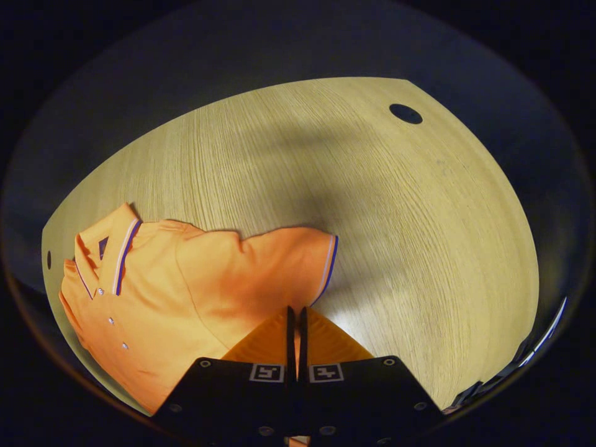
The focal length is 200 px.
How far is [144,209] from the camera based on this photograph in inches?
7.55

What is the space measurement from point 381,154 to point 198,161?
0.21m

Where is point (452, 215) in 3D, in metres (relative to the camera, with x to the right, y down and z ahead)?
(0.174, -0.012, 0.174)

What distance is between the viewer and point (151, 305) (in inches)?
5.90

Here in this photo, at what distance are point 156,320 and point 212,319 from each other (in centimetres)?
7.2

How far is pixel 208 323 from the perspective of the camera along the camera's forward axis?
0.480 ft

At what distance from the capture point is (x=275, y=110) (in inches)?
9.03

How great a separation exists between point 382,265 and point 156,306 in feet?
0.74

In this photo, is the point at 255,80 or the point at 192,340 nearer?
the point at 192,340

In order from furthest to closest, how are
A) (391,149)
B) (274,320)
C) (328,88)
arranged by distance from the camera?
(328,88) > (391,149) > (274,320)

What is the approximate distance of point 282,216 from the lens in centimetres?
18.0

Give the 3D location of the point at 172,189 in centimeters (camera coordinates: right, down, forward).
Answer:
(-14.7, -4.6, 19.7)

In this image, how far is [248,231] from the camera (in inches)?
6.96

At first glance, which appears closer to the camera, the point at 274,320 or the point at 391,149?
the point at 274,320

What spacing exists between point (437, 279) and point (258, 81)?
0.38 metres

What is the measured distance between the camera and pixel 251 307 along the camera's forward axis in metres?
0.15

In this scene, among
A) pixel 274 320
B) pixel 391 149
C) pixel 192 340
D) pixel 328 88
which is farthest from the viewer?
pixel 328 88

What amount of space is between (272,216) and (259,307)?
0.09 meters

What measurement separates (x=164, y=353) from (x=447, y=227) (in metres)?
0.34

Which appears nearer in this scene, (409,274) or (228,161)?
(409,274)

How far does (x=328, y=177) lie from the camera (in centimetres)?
19.1

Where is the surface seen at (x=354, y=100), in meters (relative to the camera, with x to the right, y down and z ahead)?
(0.085, -0.207, 0.235)

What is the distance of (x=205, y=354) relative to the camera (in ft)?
0.44
